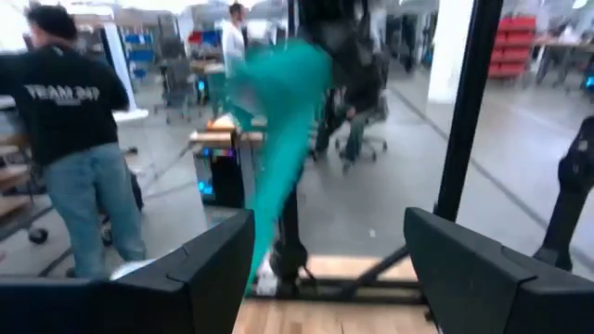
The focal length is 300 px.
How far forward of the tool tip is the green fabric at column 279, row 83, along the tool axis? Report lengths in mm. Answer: 95
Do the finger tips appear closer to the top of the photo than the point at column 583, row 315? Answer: yes
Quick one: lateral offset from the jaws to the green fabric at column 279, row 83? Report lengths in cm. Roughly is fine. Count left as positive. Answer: 2
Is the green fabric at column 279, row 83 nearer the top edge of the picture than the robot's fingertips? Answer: yes
